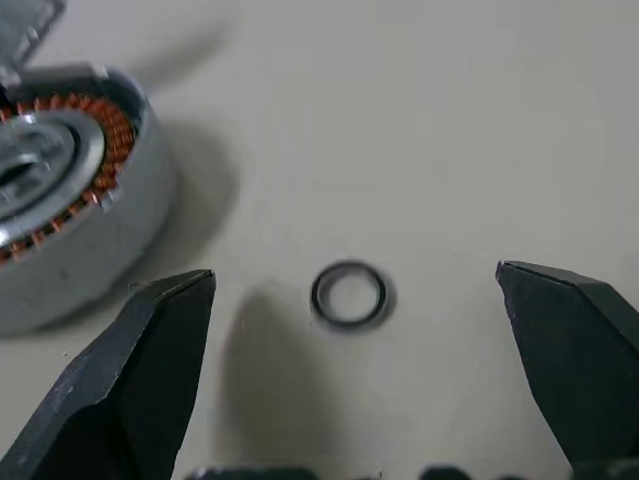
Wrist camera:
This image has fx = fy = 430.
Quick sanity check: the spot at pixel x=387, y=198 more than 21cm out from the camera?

No.

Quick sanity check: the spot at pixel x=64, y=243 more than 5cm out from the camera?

Yes.

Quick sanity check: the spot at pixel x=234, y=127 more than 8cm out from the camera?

Yes.

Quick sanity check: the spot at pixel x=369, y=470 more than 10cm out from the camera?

No.

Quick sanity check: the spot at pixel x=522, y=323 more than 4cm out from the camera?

Yes.

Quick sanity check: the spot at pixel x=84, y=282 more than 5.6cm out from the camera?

Yes.

